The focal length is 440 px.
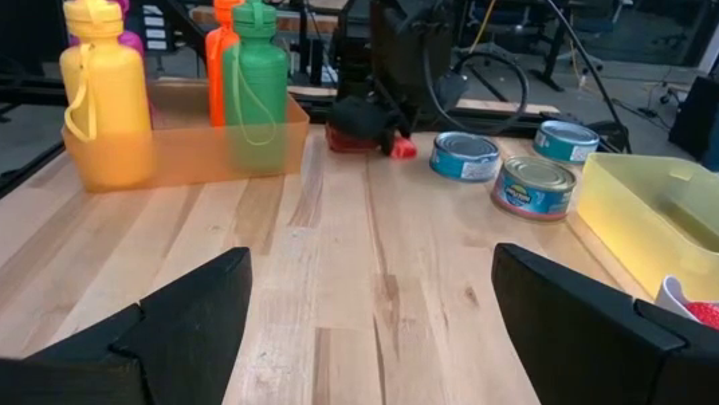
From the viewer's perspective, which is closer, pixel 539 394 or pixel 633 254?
pixel 539 394

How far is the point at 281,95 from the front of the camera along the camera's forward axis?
492 millimetres

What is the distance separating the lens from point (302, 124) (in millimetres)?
494

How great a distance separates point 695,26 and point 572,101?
1953 millimetres

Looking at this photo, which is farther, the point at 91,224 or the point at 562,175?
the point at 562,175

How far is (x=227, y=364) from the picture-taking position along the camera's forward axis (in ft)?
0.29

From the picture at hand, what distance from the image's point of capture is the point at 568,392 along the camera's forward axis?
8.1 centimetres

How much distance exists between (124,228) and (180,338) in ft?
1.24

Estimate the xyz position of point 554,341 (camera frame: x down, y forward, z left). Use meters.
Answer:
(0.026, 0.084, -0.037)

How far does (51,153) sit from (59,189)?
99 mm

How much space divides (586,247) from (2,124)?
329.3cm

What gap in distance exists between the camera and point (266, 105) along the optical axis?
48.0cm

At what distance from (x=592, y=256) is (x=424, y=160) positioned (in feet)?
0.78

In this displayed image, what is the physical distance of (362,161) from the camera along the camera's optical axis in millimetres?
571

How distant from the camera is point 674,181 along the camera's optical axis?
19.96 inches

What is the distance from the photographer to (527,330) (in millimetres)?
93

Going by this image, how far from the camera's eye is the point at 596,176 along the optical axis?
1.524 feet

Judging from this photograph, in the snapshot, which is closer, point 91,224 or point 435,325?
point 435,325

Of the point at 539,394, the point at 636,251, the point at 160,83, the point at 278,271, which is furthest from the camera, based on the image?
the point at 160,83

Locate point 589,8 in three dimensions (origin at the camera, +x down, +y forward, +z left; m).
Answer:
(-1.806, 4.083, -2.140)

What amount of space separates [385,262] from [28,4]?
359.4 cm

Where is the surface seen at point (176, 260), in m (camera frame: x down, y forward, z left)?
(0.050, 0.366, 0.156)

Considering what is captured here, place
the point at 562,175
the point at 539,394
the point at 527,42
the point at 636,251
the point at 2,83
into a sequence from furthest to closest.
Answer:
the point at 527,42 → the point at 2,83 → the point at 562,175 → the point at 636,251 → the point at 539,394
